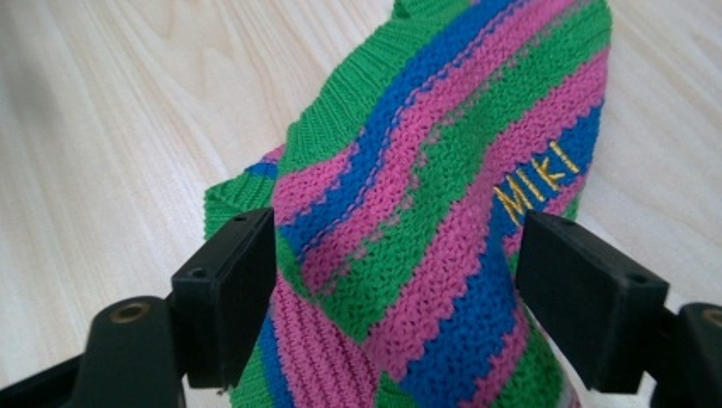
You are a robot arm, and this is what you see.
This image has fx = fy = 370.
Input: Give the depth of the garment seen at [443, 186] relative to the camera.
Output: 90 mm.
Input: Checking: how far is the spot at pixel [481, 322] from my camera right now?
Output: 79 mm.
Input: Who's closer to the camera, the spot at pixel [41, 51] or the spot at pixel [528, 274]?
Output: The spot at pixel [528, 274].
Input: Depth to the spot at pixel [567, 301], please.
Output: 74 mm.
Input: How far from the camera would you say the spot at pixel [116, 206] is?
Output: 166 mm.
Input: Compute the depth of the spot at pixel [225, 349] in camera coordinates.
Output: 67 mm.
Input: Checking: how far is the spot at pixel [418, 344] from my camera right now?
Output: 80 mm.
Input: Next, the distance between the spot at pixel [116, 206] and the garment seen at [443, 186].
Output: 151 mm.
